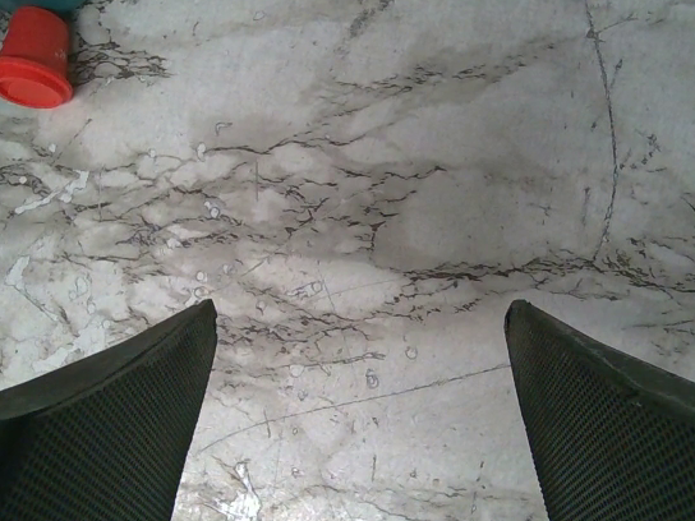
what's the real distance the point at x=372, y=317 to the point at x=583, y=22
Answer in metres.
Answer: 0.168 m.
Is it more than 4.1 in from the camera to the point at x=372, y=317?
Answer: Yes.
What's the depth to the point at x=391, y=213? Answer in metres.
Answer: 0.236 m.
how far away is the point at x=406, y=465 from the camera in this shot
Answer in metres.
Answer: 0.226 m.
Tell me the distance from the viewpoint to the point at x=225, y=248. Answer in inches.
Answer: 9.9 in.
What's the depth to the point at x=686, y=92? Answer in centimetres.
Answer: 21.3 cm.
